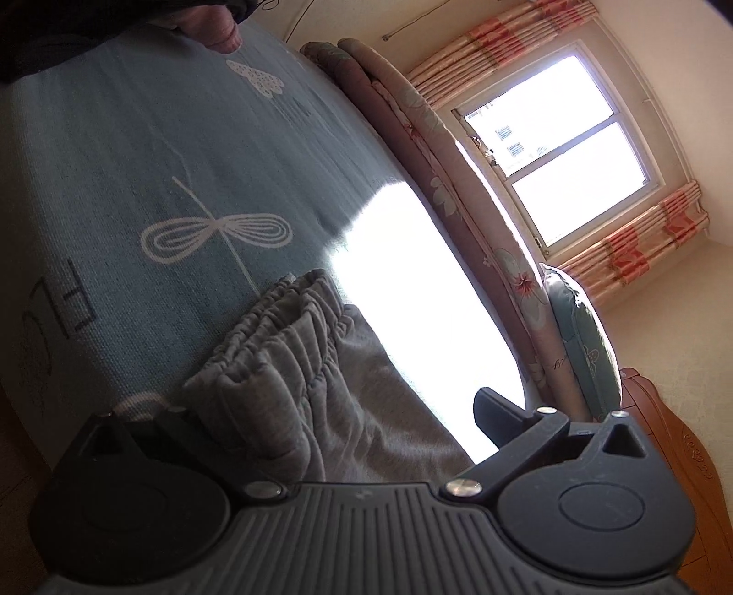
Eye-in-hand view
Query: How much distance separates the camera from the teal bedspread located at (x=151, y=151)?
1: 8.9 inches
2: 5.8 inches
3: 20.9 inches
4: 13.6 inches
Result: 2
Query: Which is nearer in depth, the point at (x=431, y=233) or the point at (x=517, y=162)?
1: the point at (x=431, y=233)
2: the point at (x=517, y=162)
Result: 1
Query: the depth at the point at (x=239, y=56)?
1: 6.3 inches
2: 4.4 inches
3: 9.0 inches
4: 12.9 inches
Result: 4
Query: Which one is less deep in the scene, the point at (x=182, y=105) or the point at (x=108, y=181)?
1: the point at (x=182, y=105)
2: the point at (x=108, y=181)
Result: 2
